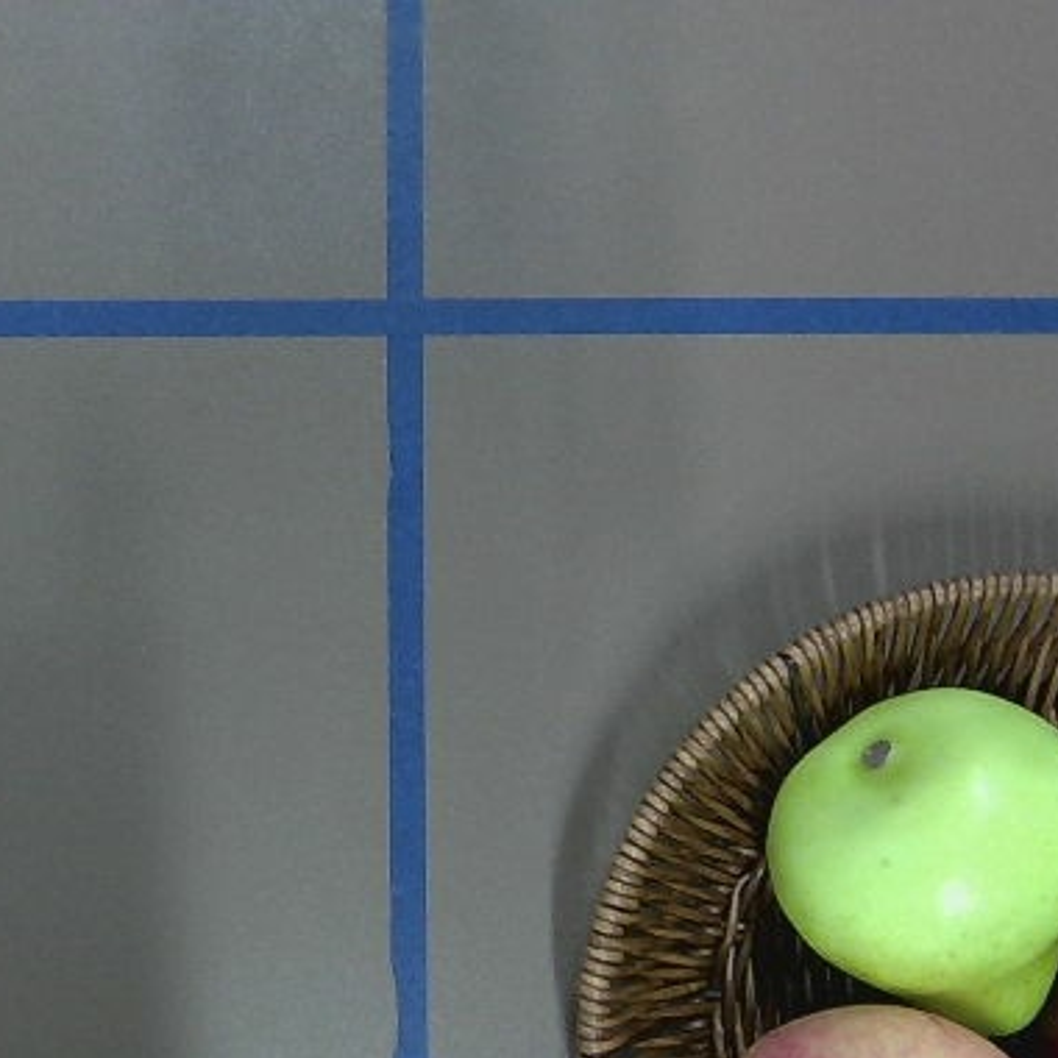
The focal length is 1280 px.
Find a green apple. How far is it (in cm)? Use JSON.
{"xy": [942, 828], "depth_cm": 29.1}
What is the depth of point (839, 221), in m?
0.360
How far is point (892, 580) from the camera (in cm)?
36.1
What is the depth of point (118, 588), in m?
0.355
